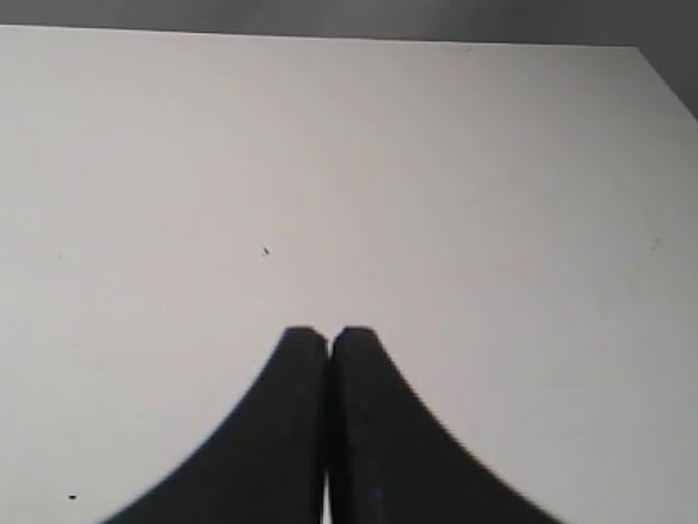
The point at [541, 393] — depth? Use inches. Approx. 14.8 in
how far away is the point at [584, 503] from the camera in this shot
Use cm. Approx. 33.2 cm
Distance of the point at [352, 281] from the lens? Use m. Approx. 0.426 m
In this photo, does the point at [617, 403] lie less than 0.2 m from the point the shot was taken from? No
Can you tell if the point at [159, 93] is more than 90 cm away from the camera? No
